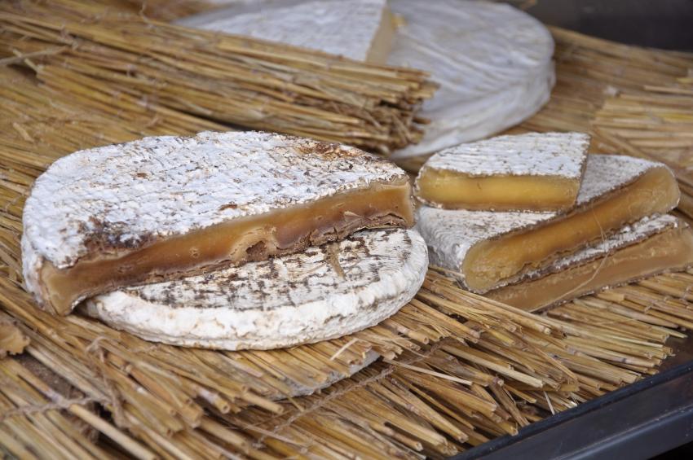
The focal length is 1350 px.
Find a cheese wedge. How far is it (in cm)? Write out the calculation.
Location: (195, 210)
Opposite edges: (22, 236), (407, 177)
Apparent size = √((407 − 22)² + (236 − 177)²) = 389 px
Real size ≈ 25.5 cm
Depth = focal length × real size ÷ apparent size = 1350 × 25.5 ÷ 389 = 88.5 cm
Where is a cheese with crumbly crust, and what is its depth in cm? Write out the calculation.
Location: (277, 297)
Opposite edges: (91, 314), (426, 268)
Apparent size = √((426 − 91)² + (314 − 268)²) = 338 px
Real size ≈ 21.1 cm
Depth = focal length × real size ÷ apparent size = 1350 × 21.1 ÷ 338 = 84.3 cm
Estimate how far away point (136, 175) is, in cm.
90.8
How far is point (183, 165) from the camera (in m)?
0.925
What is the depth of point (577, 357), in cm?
93.4
